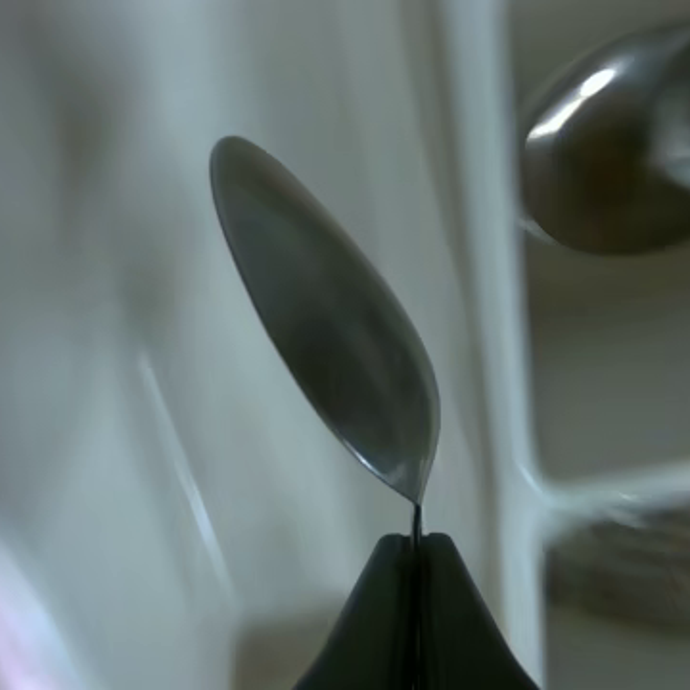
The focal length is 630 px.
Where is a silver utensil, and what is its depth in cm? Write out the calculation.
Pixel: (604, 207)
Edge pixels: (617, 254), (619, 39)
Size in pixels = √((619 - 617)² + (254 - 39)²) = 215 px
Physical size ≈ 4.2 cm
Depth = focal length × physical size / size in pixels = 630 × 4.2 / 215 = 12.3 cm
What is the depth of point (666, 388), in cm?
14.8
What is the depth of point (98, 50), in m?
0.109
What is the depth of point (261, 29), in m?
0.111
